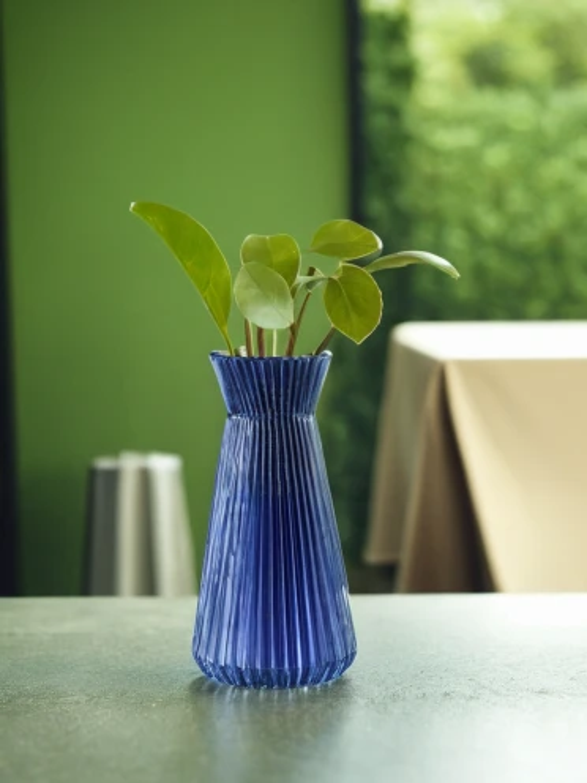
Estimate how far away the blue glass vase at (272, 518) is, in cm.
125.7
